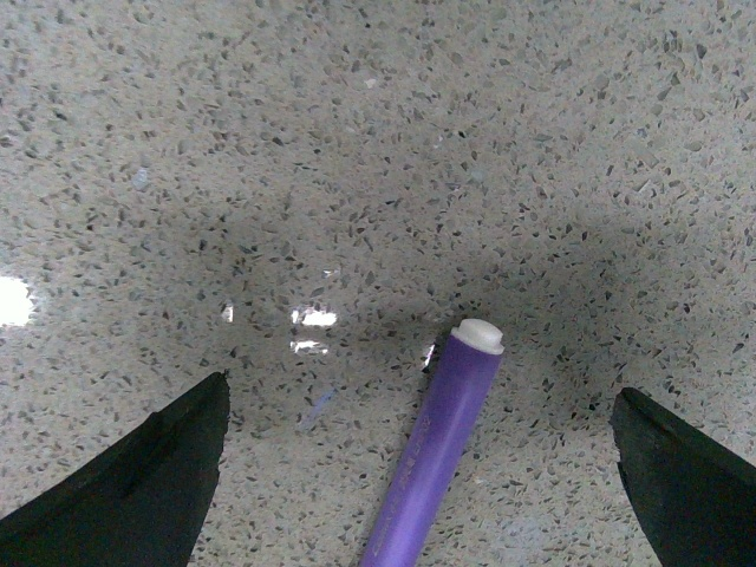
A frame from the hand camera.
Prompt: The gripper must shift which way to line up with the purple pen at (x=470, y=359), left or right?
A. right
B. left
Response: A. right

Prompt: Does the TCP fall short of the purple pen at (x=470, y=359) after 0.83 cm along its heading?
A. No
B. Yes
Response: B. Yes

